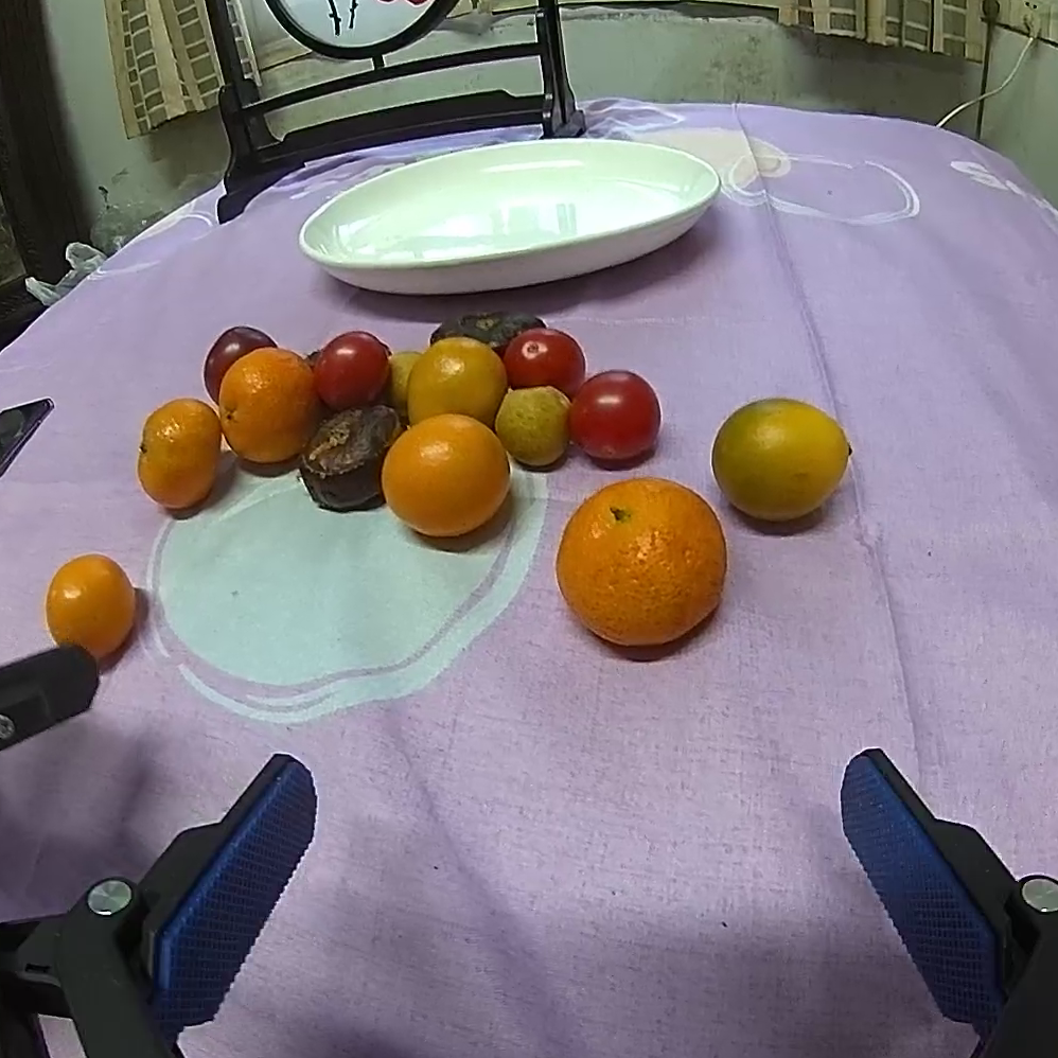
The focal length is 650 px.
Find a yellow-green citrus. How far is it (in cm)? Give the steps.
Location: (778, 458)
Endpoints: (714, 439), (841, 482)
Apparent span = sqrt((841 - 714)^2 + (482 - 439)^2) = 134 px
Real span ≈ 3.9 cm
Depth = focal length * real span / apparent span = 650 * 3.9 / 134 = 18.9 cm
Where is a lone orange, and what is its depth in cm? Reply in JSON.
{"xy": [89, 604], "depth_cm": 16.7}
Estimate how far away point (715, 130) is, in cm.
46.5
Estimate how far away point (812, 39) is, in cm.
78.4
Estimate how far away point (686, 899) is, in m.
0.126
